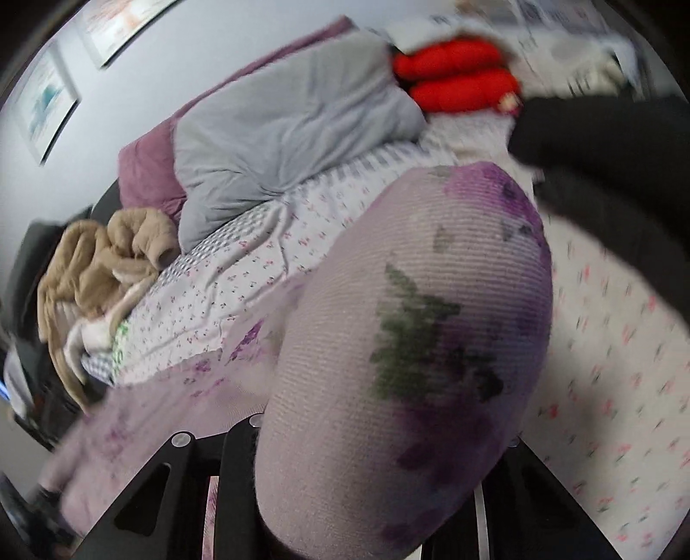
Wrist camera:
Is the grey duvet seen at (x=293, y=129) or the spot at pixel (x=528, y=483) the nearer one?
spot at pixel (x=528, y=483)
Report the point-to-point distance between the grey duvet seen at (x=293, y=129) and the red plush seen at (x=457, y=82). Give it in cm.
48.5
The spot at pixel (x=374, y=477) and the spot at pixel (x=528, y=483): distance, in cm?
5.1
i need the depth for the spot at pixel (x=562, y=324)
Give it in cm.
18.3
